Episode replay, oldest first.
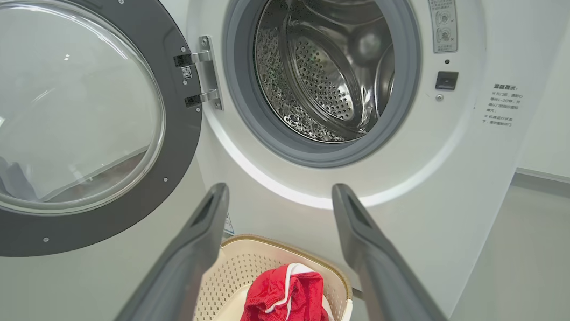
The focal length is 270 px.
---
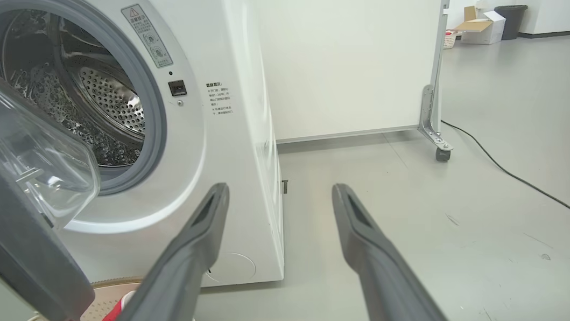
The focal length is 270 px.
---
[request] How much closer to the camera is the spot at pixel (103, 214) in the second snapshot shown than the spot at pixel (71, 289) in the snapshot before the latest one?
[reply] 0.133m
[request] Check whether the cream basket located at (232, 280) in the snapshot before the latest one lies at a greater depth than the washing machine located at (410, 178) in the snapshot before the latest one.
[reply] yes
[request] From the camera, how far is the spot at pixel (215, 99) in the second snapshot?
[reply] 0.373m
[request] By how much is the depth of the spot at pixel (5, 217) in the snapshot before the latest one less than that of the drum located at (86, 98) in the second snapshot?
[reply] 0.429m
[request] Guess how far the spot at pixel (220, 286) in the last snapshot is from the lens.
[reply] 0.608m
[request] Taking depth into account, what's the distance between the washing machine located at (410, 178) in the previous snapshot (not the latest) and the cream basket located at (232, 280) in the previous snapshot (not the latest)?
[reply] 0.418m
